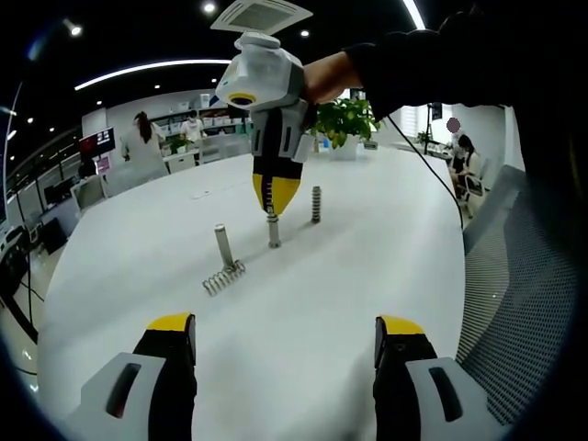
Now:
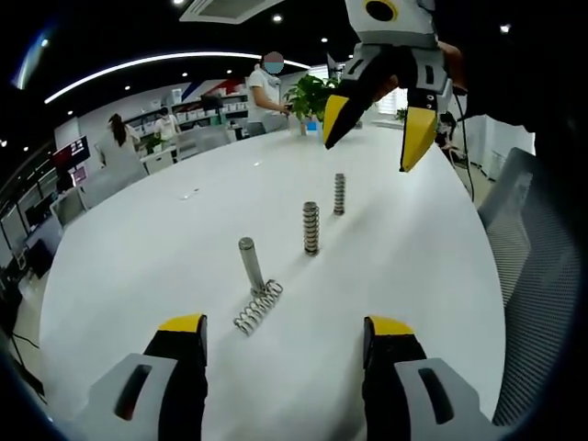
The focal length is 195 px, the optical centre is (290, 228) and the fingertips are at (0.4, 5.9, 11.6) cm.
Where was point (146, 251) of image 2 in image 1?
[156, 235]
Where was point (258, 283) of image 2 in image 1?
[228, 260]
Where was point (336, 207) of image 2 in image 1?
[314, 215]
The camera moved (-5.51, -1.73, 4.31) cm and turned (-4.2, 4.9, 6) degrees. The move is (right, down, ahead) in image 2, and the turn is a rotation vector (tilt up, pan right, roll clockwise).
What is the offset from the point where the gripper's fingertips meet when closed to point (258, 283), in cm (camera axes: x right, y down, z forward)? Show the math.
In image 1: (228, 260)
Lens distortion: small
With the camera's turn undone = (228, 260) rotated by (4.2, -4.9, -6) degrees = (213, 254)
Parallax in x = 213 − 258 = -45 px
Pixels from centre = 213 − 290 = -77 px
Depth = (focal length × move right − pixels from centre × move ahead) ÷ parallax = (195 × (-5.51) − (-77) × 4.31) ÷ (-45) = (-1074.45 − (-331.87)) ÷ (-45) = -742.58 ÷ (-45) = 16.5 cm
Right of the camera ≈ -2.8 cm
Down from the camera ≈ 4.8 cm
Offset = (right, down, depth) − fingertips = (-2.8, 4.8, 16.5) − (0.4, 5.9, 11.6) = (-3.2, -1.1, 4.9) cm
Between the fingers? no
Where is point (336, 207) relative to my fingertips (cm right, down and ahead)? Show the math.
In image 1: (314, 215)
Lens distortion: small
With the camera's turn undone = (314, 215) rotated by (4.2, -4.9, -6) degrees = (295, 199)
Parallax in x = 295 − 336 = -41 px
Pixels from centre = 295 − 290 = 5 px
Depth = (focal length × move right − pixels from centre × move ahead) ÷ parallax = (195 × (-5.51) − 5 × 4.31) ÷ (-41) = (-1074.45 − 21.55) ÷ (-41) = -1096 ÷ (-41) = 26.7 cm
Right of the camera ≈ 6.5 cm
Down from the camera ≈ -3.0 cm
Offset = (right, down, depth) − fingertips = (6.5, -3.0, 26.7) − (0.4, 5.9, 11.6) = (6.1, -8.9, 15.1) cm
Between the fingers? no
